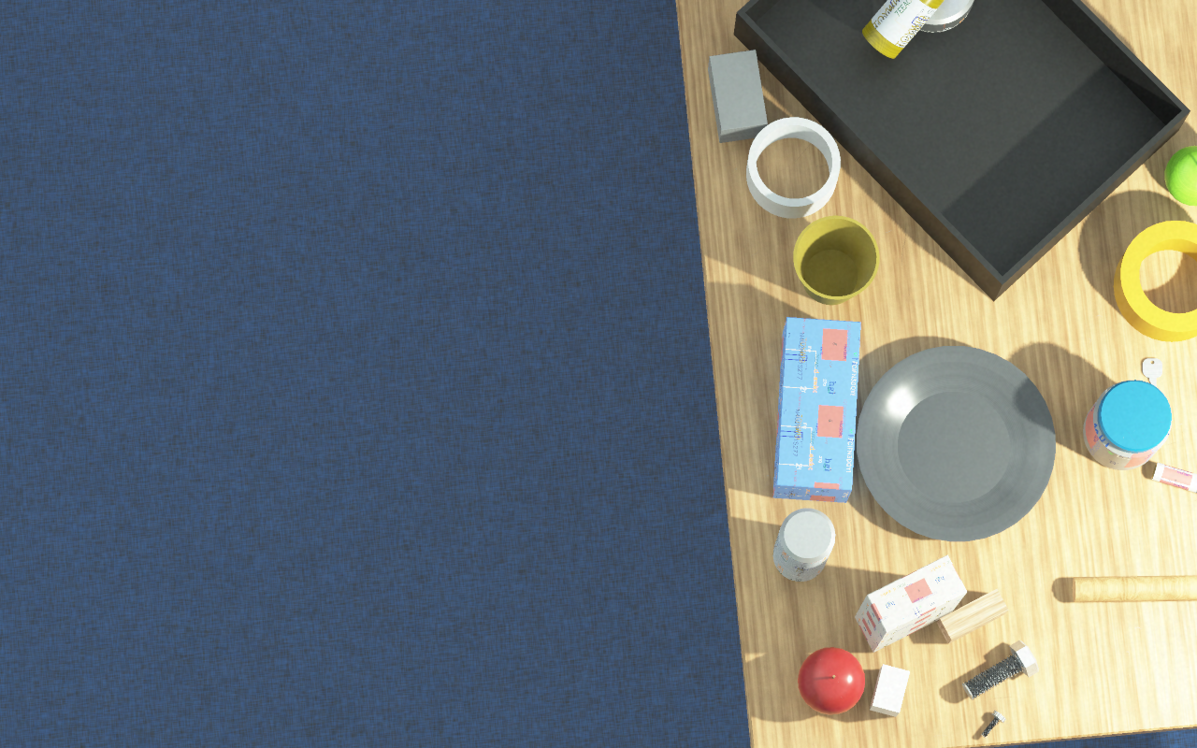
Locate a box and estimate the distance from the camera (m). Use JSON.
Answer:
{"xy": [816, 409], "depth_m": 3.360}

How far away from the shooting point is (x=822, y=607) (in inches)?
133.85

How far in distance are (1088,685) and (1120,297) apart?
0.386m

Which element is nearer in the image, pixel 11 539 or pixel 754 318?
pixel 754 318

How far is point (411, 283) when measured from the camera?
4255mm

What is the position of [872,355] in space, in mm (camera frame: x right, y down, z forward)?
(274, -18, 3450)

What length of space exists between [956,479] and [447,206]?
1057mm

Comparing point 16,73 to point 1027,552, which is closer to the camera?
point 1027,552

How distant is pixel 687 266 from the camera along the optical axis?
4.259 meters

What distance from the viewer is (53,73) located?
14.136ft

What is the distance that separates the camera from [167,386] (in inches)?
166.52

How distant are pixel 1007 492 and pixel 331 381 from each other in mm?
1102

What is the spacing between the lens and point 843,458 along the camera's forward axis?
10.994 ft

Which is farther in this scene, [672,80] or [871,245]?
[672,80]

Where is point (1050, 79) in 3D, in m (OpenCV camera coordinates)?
(0.458, -0.299, 3.504)

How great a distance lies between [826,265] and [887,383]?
13.9cm

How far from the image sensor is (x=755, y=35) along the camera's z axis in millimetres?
3451

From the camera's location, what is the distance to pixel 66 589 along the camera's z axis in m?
4.180
